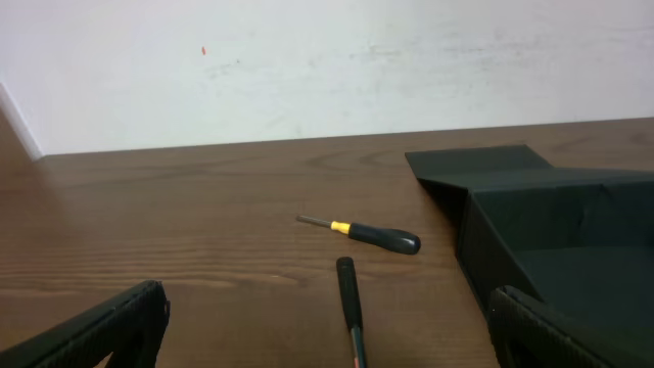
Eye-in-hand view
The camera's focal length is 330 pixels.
Q1. For alignment with the screwdriver @ x=395, y=240, would you move the gripper left or right?
1. left
2. right
A1. 2. right

Q2. How far forward until the jaws are level with the screwdriver @ x=395, y=240?
1. 40.6 cm
2. 11.3 cm
3. 77.2 cm
4. 21.4 cm
A2. 4. 21.4 cm

